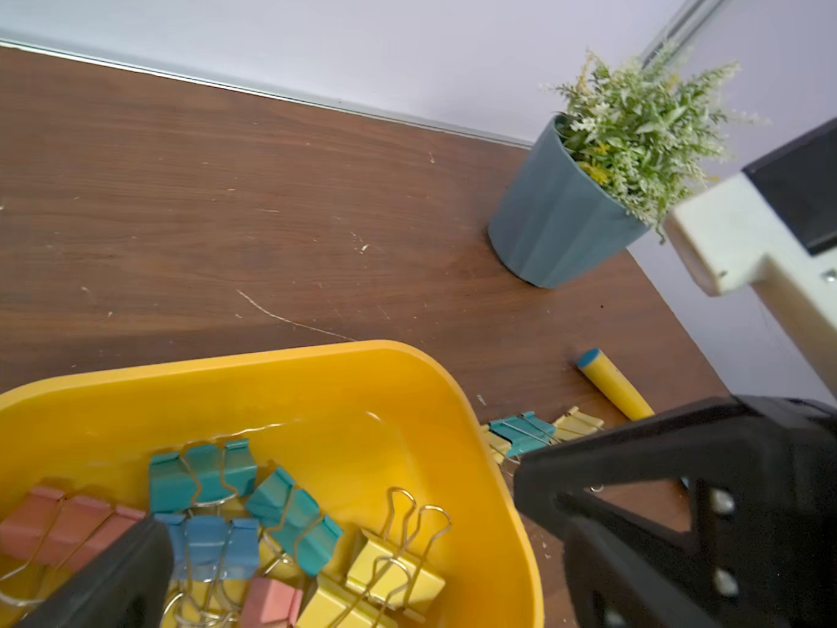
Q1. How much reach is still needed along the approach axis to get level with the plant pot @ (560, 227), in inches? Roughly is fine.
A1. 12 in.

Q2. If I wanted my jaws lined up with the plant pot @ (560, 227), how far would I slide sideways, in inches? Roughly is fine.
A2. Right: 7 in.

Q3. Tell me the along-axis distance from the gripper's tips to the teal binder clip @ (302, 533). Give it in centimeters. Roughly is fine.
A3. 8 cm.

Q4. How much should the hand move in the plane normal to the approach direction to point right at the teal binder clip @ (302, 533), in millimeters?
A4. Left: 32 mm and down: 115 mm.

